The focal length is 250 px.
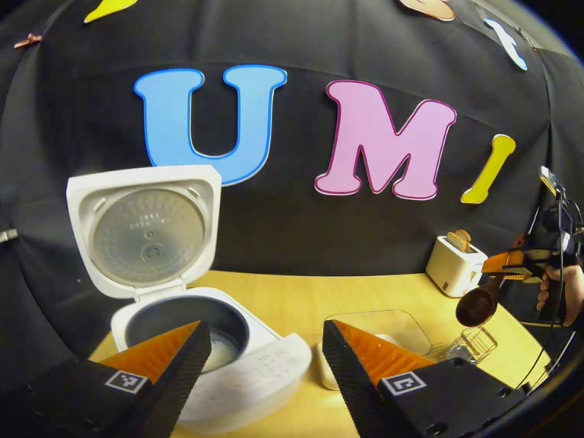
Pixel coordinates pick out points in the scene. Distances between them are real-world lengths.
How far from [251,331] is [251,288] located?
348 millimetres

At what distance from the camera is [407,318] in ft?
1.76

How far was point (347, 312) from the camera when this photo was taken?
1.932ft

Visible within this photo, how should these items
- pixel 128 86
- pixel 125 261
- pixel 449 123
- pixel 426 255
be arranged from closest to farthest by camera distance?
pixel 125 261, pixel 128 86, pixel 449 123, pixel 426 255

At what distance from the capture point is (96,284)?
0.903 feet

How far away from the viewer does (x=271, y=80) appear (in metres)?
0.42

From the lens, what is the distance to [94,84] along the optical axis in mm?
349

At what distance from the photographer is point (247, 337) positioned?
0.31 m

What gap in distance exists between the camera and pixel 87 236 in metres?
0.25

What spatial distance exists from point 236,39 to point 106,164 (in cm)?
45.5

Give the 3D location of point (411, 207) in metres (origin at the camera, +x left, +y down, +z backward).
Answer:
(-0.324, -0.035, -0.601)

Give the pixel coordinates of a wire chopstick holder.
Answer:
(471,345)

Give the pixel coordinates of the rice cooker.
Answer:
(209,363)

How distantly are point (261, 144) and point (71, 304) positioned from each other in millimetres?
797

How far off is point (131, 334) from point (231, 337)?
0.19 meters

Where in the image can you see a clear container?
(383,326)

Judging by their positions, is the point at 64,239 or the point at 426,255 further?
the point at 426,255

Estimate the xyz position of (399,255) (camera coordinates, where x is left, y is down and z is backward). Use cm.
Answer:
(-33.9, 12.7, -70.6)

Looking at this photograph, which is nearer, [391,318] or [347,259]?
[391,318]

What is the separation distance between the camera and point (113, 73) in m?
0.35
